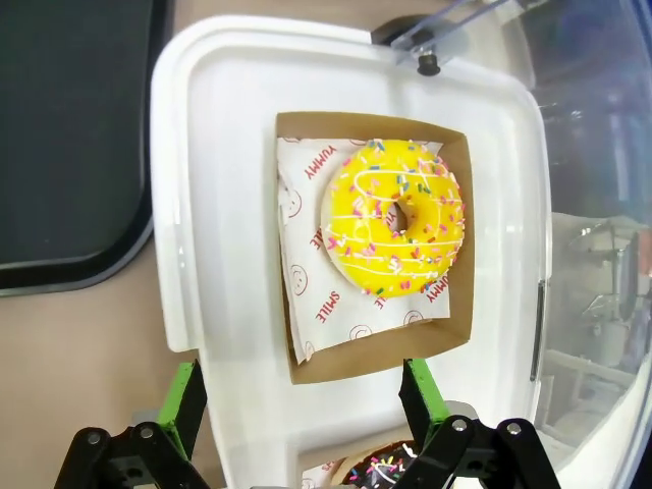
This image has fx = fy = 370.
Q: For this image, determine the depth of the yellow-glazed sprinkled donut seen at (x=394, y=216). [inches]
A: I'd say 8.5 inches.
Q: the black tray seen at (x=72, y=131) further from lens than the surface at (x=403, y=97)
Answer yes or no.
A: no
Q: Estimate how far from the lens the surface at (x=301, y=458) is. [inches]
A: It's 8.7 inches away.
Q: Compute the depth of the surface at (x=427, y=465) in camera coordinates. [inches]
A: It's 3.0 inches away.
